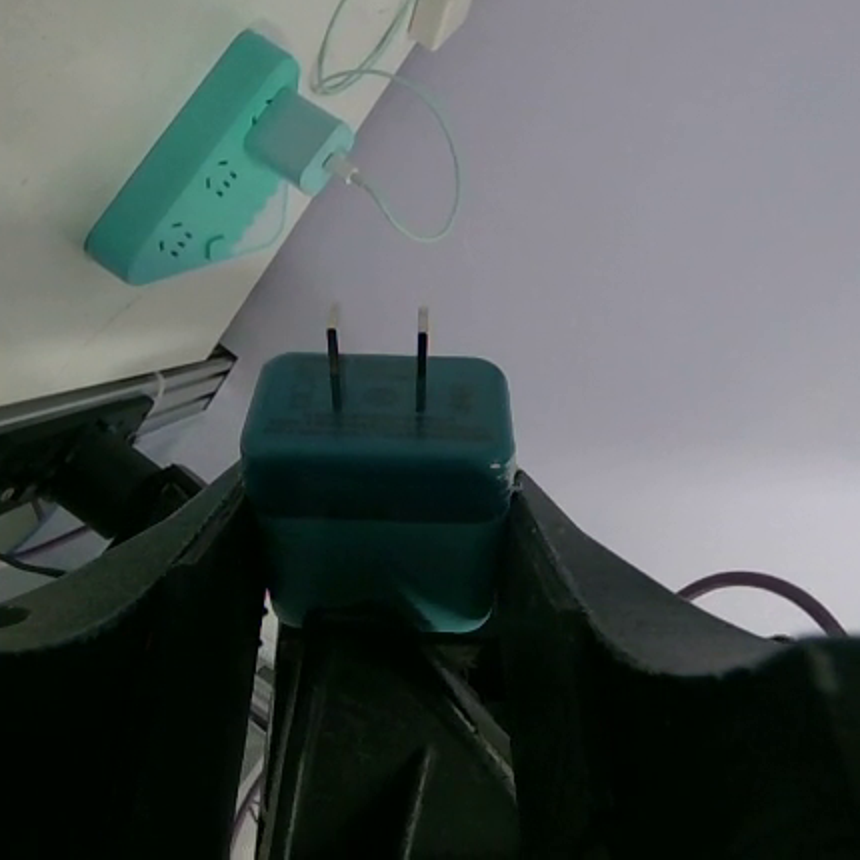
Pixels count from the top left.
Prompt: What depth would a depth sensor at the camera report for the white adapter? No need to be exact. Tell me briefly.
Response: 41 cm or so.

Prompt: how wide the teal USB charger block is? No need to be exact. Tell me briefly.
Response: About 4 cm, judging by the image.

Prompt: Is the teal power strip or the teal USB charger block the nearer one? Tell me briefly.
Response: The teal USB charger block sits closer.

